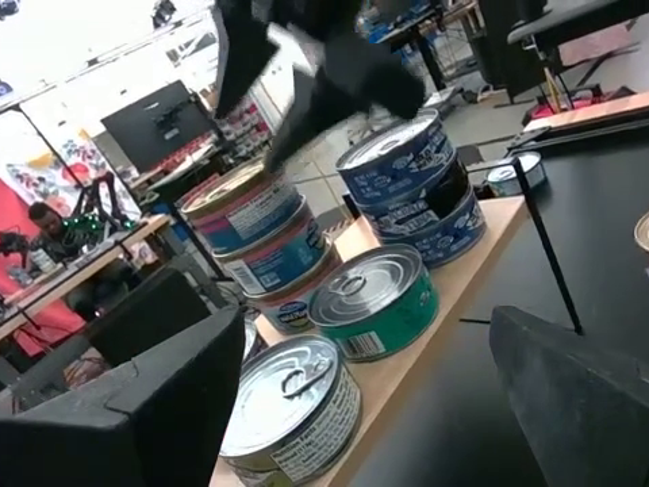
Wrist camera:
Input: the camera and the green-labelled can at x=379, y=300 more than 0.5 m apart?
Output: no
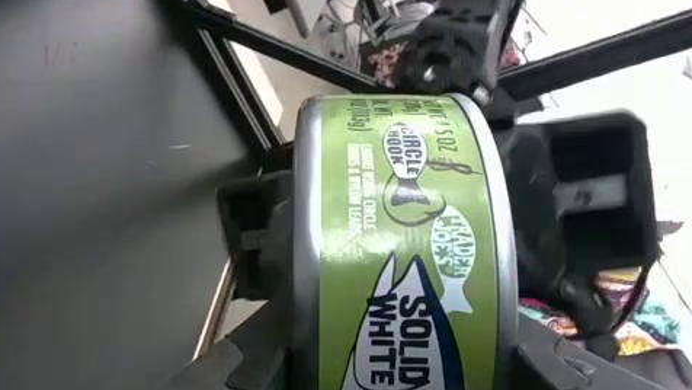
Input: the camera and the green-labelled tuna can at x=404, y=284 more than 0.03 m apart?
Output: yes
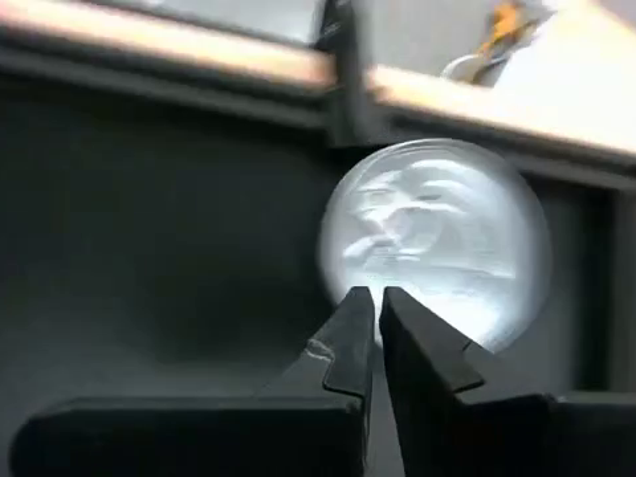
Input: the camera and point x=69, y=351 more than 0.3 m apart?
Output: no
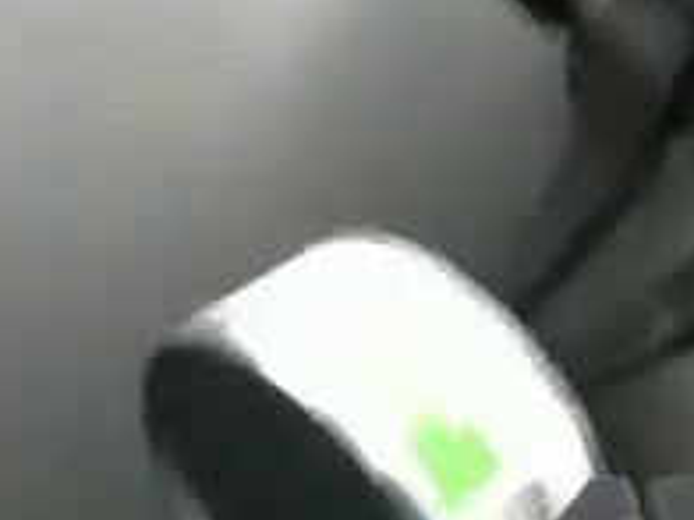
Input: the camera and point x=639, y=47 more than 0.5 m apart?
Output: no
